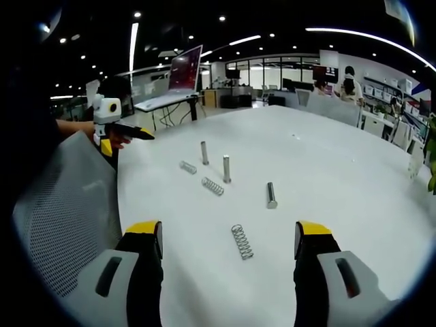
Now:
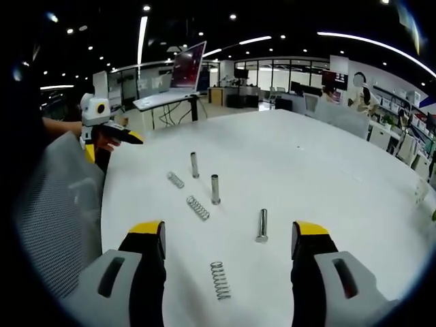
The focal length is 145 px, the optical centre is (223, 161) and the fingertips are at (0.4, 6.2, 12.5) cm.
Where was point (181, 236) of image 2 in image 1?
[199, 211]
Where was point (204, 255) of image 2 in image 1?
[223, 223]
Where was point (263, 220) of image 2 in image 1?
[271, 191]
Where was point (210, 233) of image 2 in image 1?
[226, 205]
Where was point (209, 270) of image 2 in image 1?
[230, 235]
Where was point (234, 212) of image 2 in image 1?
[245, 188]
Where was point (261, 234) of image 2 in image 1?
[271, 200]
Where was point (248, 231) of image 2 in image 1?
[258, 200]
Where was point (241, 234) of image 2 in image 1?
[253, 203]
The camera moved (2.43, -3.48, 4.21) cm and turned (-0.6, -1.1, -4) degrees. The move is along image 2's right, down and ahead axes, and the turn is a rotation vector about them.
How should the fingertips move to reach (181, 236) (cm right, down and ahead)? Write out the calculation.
Match in image 1: (199, 211)
Lens distortion: too large to triangulate
Depth by eye ≈ 18.9 cm
Right of the camera ≈ -6.3 cm
Down from the camera ≈ 11.2 cm
From the fingertips = (right, down, depth) - fingertips = (-6.3, 11.2, 18.9) - (0.4, 6.2, 12.5) = (-6.7, 5.0, 6.4) cm
Would closing now pinch that exact spot? no
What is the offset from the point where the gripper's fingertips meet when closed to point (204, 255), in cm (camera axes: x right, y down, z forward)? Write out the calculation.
Match in image 1: (223, 223)
Lens distortion: too large to triangulate
Depth by eye ≈ 16.4 cm
Right of the camera ≈ -2.6 cm
Down from the camera ≈ 12.7 cm
From the fingertips = (right, down, depth) - fingertips = (-2.6, 12.7, 16.4) - (0.4, 6.2, 12.5) = (-3.0, 6.5, 3.9) cm
Would closing now pinch that exact spot? no
